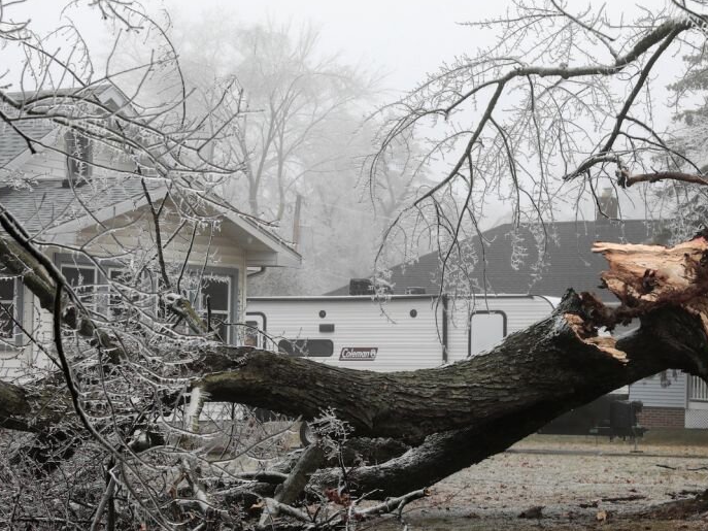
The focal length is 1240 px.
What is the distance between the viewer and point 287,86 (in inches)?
2130

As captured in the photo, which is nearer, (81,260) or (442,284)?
(442,284)

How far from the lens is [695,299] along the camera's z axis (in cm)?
1050

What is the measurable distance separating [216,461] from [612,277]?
4524 mm

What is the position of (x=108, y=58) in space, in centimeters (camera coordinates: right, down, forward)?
(-102, -86, 519)

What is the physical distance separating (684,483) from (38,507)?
1060 centimetres

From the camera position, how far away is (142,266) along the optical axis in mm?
7828

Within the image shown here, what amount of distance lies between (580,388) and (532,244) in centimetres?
2478

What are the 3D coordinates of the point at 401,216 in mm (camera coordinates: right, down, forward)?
(489, -509, 12739)

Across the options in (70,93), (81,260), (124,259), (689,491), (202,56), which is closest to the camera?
(70,93)

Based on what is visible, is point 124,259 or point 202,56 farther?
point 202,56

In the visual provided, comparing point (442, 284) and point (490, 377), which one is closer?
point (490, 377)

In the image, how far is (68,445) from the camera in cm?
681

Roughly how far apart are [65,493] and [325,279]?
55.6 m

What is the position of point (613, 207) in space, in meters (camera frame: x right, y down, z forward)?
(6.19, -1.38, 29.36)

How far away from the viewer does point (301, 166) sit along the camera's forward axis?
54627 mm

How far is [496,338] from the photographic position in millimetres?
25339

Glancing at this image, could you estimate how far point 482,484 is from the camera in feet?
50.5

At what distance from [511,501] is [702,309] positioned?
138 inches

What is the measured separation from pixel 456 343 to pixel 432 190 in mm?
13511

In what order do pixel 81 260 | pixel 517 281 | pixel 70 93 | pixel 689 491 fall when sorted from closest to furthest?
pixel 70 93 → pixel 689 491 → pixel 81 260 → pixel 517 281

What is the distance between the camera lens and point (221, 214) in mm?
6634

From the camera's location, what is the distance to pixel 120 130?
16.7 ft
